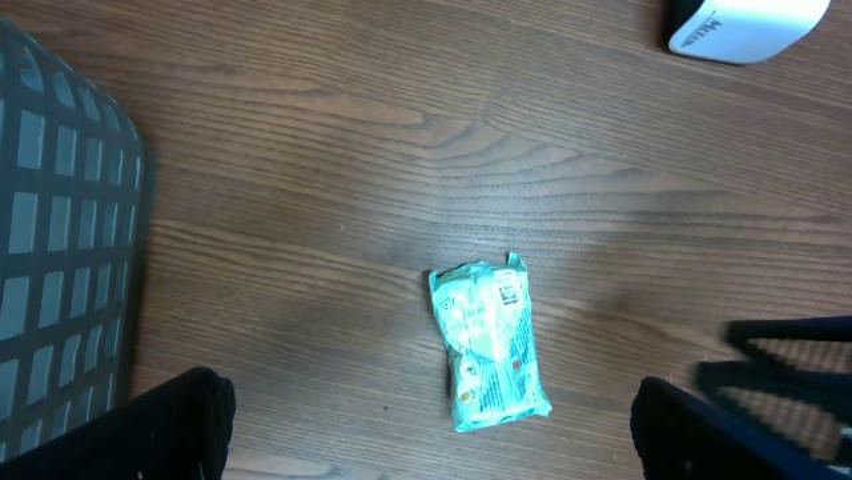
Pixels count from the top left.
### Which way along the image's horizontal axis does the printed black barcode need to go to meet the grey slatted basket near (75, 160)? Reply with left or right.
Left

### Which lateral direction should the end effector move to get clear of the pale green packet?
Left

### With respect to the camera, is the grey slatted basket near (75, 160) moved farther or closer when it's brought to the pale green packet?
Farther

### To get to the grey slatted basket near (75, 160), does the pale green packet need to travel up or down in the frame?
Up

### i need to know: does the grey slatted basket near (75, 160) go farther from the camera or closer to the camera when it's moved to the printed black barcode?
Farther

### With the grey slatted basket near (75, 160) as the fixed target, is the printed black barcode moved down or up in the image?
Up

